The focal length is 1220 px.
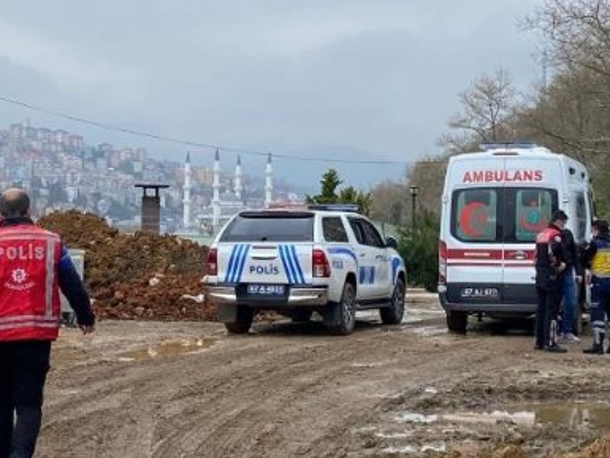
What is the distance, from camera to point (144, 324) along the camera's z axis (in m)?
19.8

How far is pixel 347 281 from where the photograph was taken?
17.8 m

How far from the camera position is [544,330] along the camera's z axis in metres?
15.8

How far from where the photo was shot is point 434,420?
10.2 metres

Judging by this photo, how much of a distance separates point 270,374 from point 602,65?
126 ft

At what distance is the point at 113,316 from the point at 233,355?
703 cm

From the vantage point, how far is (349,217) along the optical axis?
18680 millimetres

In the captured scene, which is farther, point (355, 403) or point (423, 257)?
point (423, 257)

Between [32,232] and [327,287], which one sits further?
[327,287]

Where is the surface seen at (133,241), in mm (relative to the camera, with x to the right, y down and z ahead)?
(-3541, 265, 25234)

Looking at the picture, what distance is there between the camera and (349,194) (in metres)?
48.4

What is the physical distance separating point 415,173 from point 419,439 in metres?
66.7

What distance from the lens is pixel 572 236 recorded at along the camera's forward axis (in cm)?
1672

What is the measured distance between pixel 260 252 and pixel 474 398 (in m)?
6.14

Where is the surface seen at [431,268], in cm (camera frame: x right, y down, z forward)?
(371, 116, 3579)

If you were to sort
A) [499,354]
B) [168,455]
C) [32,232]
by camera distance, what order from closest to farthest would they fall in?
[32,232] < [168,455] < [499,354]

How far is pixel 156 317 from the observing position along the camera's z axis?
21272 mm

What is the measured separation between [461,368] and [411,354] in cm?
165

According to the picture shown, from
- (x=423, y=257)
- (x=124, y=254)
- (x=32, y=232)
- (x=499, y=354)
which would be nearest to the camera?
(x=32, y=232)

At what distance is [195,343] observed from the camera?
16.4m

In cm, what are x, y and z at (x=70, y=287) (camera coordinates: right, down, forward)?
(-141, 35, 732)

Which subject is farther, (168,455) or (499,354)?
(499,354)

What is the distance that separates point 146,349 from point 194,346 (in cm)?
69
